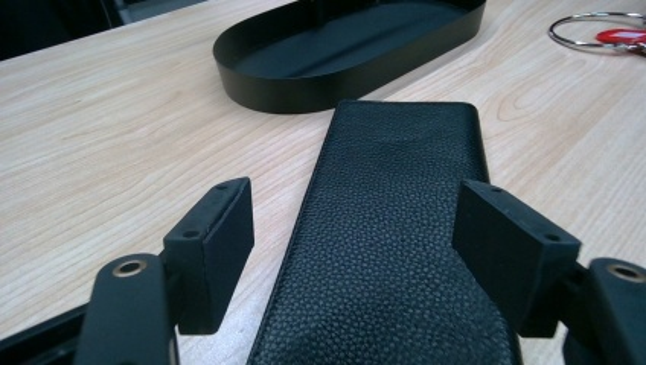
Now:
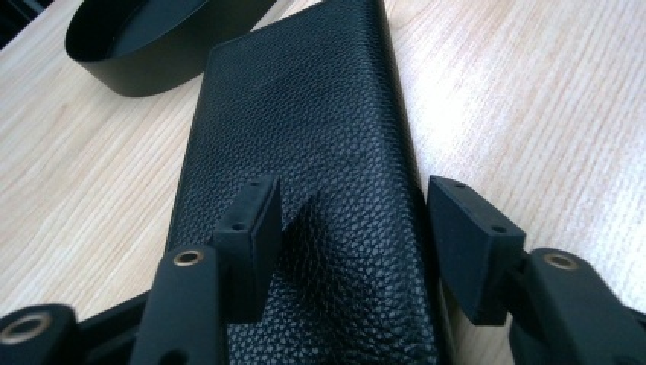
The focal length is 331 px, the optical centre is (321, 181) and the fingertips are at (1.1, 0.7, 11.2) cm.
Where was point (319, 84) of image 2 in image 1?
[427, 155]
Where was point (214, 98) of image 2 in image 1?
[341, 136]
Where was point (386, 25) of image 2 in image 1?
[480, 133]
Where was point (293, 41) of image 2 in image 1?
[411, 120]
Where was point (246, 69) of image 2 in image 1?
[370, 125]
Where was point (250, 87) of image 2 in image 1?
[373, 138]
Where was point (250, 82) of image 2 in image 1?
[373, 135]
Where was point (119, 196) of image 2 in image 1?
[228, 178]
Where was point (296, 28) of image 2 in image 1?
[414, 112]
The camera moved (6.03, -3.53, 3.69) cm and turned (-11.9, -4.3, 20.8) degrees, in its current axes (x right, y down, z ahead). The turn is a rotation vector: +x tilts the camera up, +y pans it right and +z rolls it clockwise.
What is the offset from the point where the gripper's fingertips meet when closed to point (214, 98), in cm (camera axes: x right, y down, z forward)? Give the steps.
Same point in image 1: (341, 136)
Lens distortion: small
Corrected for the turn = (341, 136) rotated by (11.9, 4.3, -20.8) degrees = (336, 55)
Parallax in x = 336 − 214 = 122 px
Pixels from centre = 336 − 321 = 15 px
Depth = (focal length × move right − pixels from centre × move ahead) ÷ parallax = (331 × 6.03 − 15 × 3.69) ÷ 122 = (1995.93 − 55.35) ÷ 122 = 1940.58 ÷ 122 = 15.9 cm
Right of the camera = (x − centre x) × depth ÷ focal length = (214 − 321) × 15.9 ÷ 331 = -5.1 cm
Down from the camera = (y − centre y) × depth ÷ focal length = (98 − 181) × 15.9 ÷ 331 = -4.0 cm
Offset = (right, down, depth) − fingertips = (-5.1, -4.0, 15.9) − (1.1, 0.7, 11.2) = (-6.2, -4.7, 4.7) cm
If I closed now, would that point be between the fingertips? no
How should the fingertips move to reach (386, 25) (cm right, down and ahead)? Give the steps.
Same point in image 1: (480, 133)
Lens distortion: small
Corrected for the turn = (480, 133) rotated by (11.9, 4.3, -20.8) degrees = (480, -9)
Parallax in x = 480 − 386 = 94 px
Pixels from centre = 480 − 321 = 159 px
Depth = (focal length × move right − pixels from centre × move ahead) ÷ parallax = (331 × 6.03 − 159 × 3.69) ÷ 94 = (1995.93 − 586.71) ÷ 94 = 1409.22 ÷ 94 = 15.0 cm
Right of the camera = (x − centre x) × depth ÷ focal length = (386 − 321) × 15.0 ÷ 331 = 2.9 cm
Down from the camera = (y − centre y) × depth ÷ focal length = (25 − 181) × 15.0 ÷ 331 = -7.1 cm
Offset = (right, down, depth) − fingertips = (2.9, -7.1, 15.0) − (1.1, 0.7, 11.2) = (1.8, -7.8, 3.8) cm
If I closed now, would that point be between the fingertips? no
